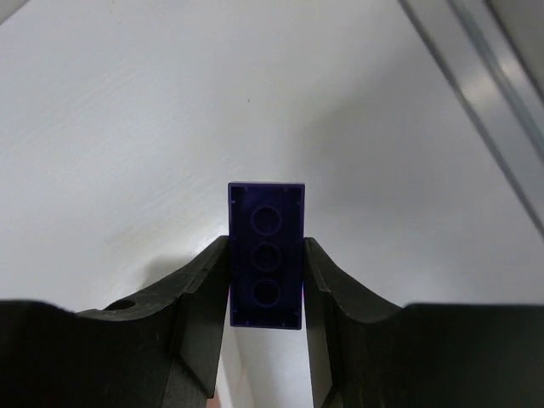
Tell me if the dark blue-purple brick at <266, 255> is nearer to the camera than 8 cm.
=> Nope.
Does the spot at <75, 290> lie farther from the camera than the spot at <302, 241>?
=> Yep.
Is the distance from the camera to the spot at <450, 160> greater than the distance to the spot at <200, 320>?
=> Yep.
Estimate how far from the lens the spot at <275, 109> is. Roughly is fine.
=> 22 cm.
